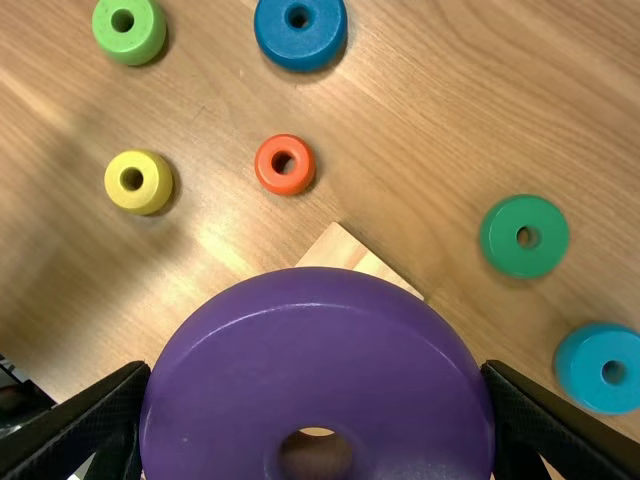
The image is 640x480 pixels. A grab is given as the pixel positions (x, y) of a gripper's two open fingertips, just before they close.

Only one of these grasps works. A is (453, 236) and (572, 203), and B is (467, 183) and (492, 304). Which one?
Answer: A

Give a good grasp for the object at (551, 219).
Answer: [[516, 291], [517, 180]]

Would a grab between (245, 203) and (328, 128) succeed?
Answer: Yes

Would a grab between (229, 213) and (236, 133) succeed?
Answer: No

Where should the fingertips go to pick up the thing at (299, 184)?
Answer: [[253, 194], [321, 139]]

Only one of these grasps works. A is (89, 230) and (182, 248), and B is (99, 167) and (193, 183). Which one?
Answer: B

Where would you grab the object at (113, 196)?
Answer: [[134, 227], [156, 139]]

